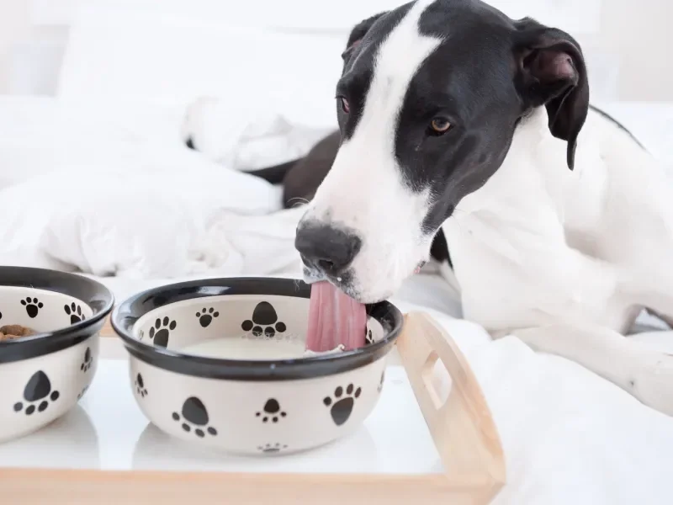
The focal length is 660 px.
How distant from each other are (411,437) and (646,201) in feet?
2.47

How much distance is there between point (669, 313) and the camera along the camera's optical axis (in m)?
1.19

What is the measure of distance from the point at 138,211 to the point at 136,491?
847 mm

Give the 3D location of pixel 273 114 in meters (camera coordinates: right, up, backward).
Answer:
(-0.20, 0.45, -2.14)

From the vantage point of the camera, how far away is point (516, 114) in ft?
2.94

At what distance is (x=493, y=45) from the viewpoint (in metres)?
0.85

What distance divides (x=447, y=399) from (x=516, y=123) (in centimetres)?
45

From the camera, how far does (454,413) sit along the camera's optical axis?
628 mm

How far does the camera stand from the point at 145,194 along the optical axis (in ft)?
4.34

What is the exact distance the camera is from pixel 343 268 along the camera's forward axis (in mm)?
728

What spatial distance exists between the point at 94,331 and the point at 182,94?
7.20 feet

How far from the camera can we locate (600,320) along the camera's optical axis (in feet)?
3.85

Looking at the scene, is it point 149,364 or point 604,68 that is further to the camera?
point 604,68

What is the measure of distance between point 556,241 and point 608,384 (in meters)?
0.31

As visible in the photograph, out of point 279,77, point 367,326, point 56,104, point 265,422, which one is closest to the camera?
point 265,422

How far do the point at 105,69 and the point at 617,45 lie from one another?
228cm

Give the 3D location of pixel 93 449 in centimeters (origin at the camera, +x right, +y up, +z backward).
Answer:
(-21, -17, -57)

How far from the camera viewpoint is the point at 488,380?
862mm

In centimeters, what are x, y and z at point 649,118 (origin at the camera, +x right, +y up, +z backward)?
(113, 49, -239)

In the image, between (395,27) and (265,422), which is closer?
(265,422)

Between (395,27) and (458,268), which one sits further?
(458,268)

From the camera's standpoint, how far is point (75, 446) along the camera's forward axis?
57cm

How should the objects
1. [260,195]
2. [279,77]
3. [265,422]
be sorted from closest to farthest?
[265,422], [260,195], [279,77]
